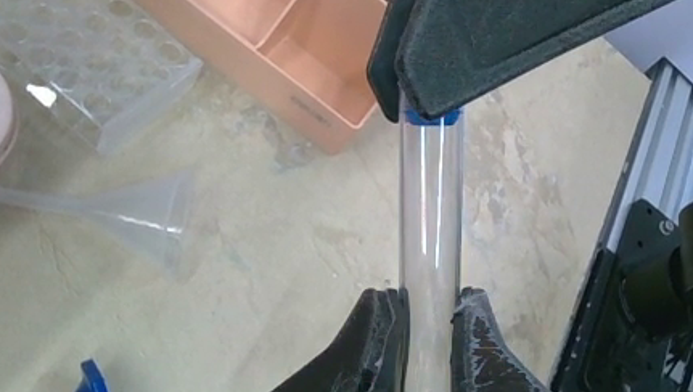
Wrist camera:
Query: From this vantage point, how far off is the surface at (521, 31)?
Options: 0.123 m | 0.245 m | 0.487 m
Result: 0.123 m
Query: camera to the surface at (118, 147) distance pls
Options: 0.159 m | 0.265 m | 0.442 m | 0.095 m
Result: 0.442 m
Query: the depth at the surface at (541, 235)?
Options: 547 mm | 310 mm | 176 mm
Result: 547 mm
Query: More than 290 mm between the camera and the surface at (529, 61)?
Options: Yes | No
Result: No
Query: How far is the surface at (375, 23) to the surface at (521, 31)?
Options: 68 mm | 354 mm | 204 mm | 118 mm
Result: 354 mm
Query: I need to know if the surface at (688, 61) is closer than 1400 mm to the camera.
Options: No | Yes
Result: Yes
